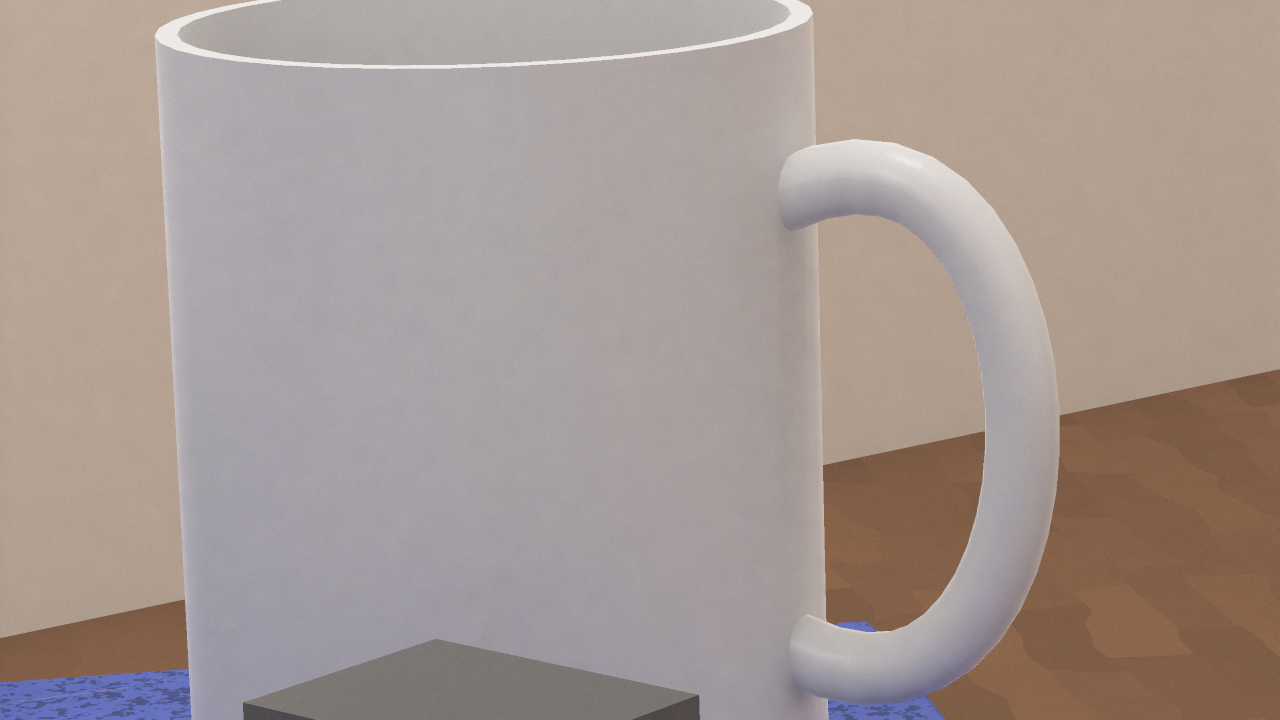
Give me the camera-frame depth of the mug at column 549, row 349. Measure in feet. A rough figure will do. 2 feet
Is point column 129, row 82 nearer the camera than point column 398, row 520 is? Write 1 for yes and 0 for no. 0
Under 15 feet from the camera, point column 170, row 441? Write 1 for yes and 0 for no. 1
